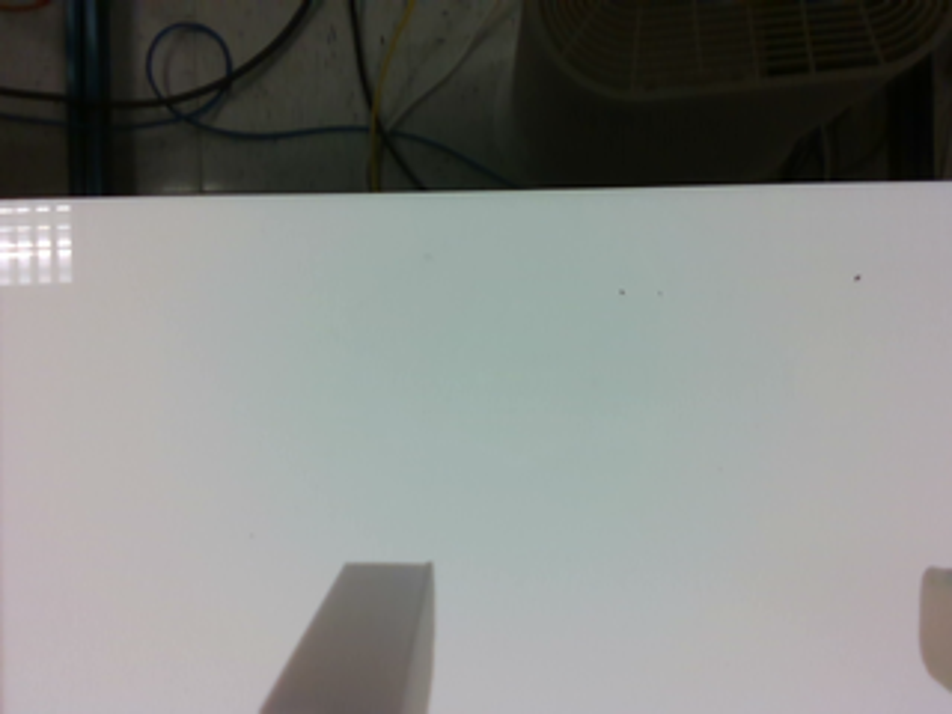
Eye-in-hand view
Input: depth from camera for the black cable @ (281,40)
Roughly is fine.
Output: The black cable @ (281,40) sits about 126 centimeters away.
